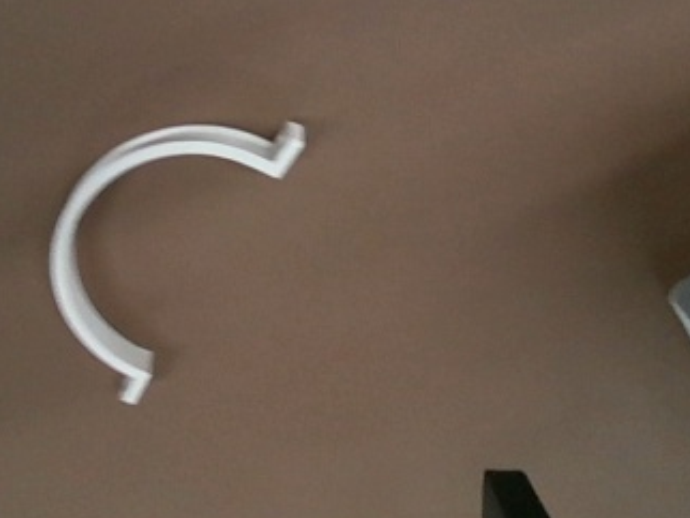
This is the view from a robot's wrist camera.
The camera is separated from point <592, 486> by 24.5 inches.
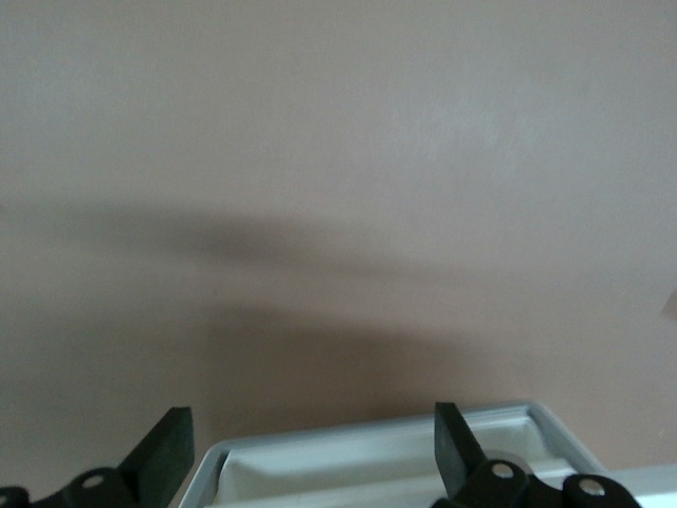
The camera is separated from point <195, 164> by 12.0 inches.
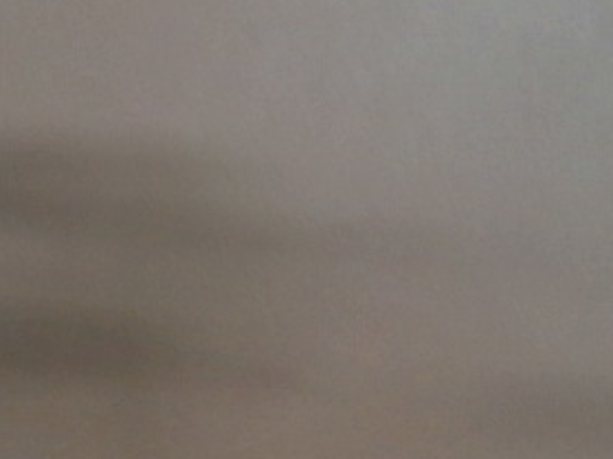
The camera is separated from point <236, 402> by 16.4 inches.
